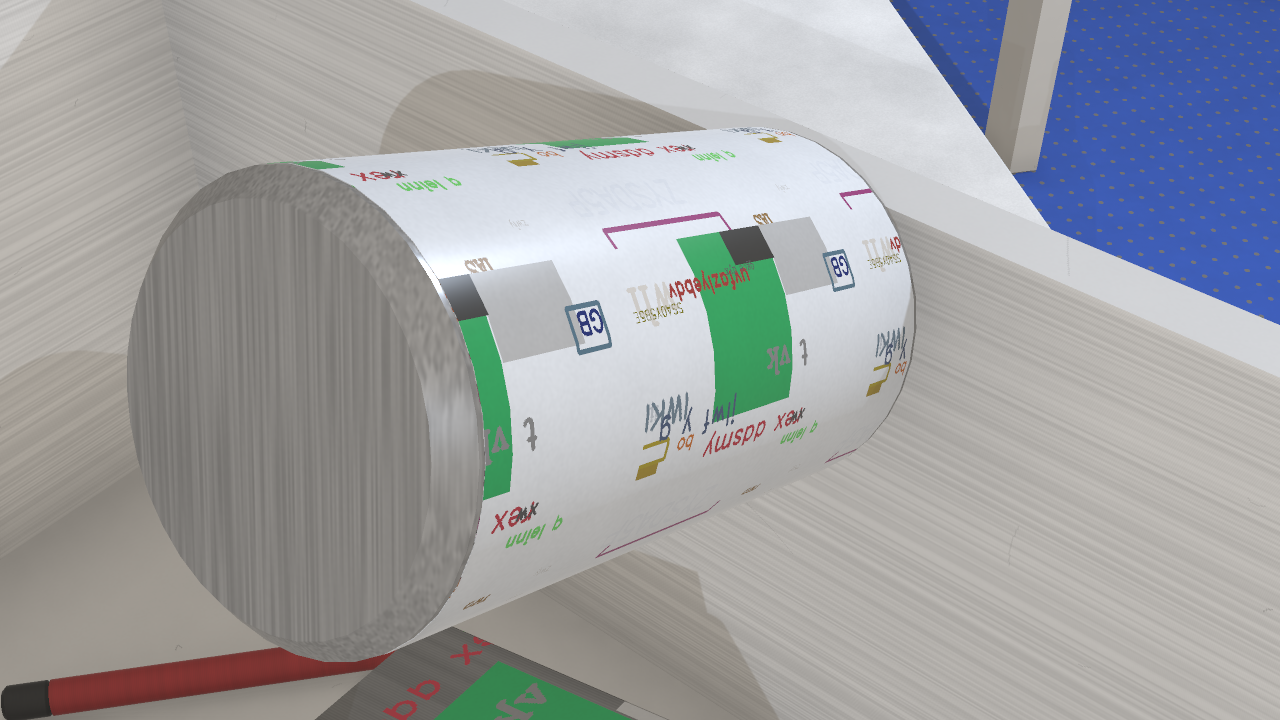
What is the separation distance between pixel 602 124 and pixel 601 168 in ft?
0.30

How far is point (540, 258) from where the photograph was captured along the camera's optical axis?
206mm

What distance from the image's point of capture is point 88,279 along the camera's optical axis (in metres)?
0.42

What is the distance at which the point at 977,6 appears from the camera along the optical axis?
2467 millimetres

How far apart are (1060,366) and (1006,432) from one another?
0.02 metres

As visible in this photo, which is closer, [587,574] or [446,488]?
[446,488]

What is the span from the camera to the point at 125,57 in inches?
15.85

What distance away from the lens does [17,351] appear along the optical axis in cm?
41.5

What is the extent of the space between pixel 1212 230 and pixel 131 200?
182.2 cm

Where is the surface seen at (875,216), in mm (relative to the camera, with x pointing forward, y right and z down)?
(275, 41, -25)

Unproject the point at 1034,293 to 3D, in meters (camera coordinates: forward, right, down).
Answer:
(0.274, 0.068, -0.011)

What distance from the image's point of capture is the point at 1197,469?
27.0cm

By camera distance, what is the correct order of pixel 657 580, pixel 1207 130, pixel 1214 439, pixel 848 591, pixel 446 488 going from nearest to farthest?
pixel 446 488 → pixel 1214 439 → pixel 848 591 → pixel 657 580 → pixel 1207 130

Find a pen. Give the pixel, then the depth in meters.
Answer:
(168, 682), 0.400 meters

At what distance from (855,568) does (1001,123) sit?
1858 millimetres

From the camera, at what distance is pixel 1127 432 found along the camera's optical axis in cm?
27.6

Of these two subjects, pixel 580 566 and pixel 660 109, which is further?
pixel 660 109

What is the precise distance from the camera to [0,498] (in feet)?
1.42
